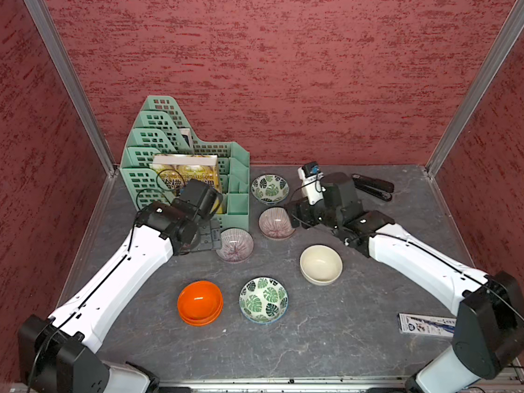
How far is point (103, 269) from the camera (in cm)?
47.8
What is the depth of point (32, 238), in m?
0.84
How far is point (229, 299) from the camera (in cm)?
91.3
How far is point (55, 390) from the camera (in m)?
0.43
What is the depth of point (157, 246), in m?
0.51
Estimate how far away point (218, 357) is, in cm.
82.3
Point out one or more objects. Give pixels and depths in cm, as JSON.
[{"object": "black stapler", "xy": [381, 189], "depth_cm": 112.7}]
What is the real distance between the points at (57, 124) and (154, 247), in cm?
66.5
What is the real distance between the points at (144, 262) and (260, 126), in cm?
74.6
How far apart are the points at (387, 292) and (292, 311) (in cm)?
27.3
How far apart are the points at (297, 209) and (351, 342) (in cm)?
37.7
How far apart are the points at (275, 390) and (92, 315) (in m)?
0.53
